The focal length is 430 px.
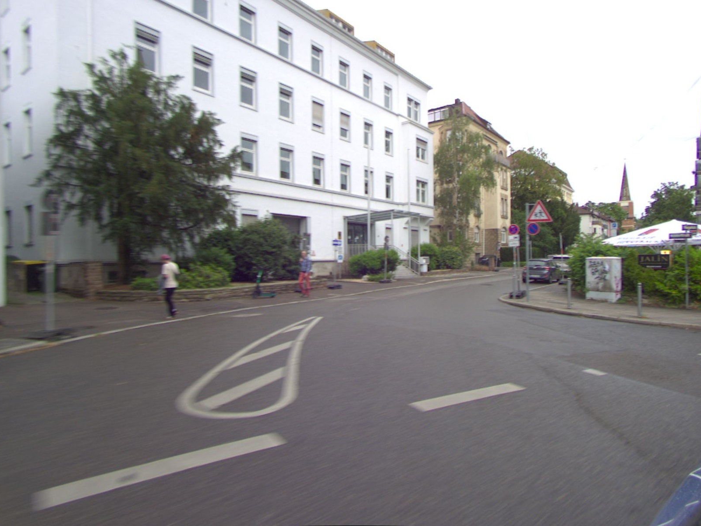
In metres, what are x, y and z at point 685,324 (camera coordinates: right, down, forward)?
(8.31, 1.46, 10.73)

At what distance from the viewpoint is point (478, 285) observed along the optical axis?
23.3 meters

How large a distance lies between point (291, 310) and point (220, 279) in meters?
6.28

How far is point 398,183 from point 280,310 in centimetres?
2893

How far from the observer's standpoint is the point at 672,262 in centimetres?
1512

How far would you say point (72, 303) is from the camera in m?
15.2

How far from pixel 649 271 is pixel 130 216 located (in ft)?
64.2

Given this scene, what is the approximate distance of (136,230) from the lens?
59.4ft

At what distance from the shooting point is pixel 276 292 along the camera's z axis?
19.5 meters

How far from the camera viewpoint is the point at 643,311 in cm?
1168

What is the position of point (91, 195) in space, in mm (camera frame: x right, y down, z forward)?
(-10255, -2581, 17289)

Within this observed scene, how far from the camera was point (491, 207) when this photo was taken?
5558cm

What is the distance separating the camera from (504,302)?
15383mm

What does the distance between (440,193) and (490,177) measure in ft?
31.8

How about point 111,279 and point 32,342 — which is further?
point 111,279

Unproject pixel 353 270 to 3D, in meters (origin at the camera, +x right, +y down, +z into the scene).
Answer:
(0.23, 0.47, 29.17)

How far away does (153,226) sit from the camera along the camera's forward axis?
17.8m

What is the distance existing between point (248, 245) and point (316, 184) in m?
12.2

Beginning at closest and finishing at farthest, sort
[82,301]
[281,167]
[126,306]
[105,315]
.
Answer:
1. [105,315]
2. [126,306]
3. [82,301]
4. [281,167]

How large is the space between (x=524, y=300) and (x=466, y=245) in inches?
1244

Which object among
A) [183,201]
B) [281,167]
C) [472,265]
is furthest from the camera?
[472,265]

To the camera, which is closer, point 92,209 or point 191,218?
point 92,209
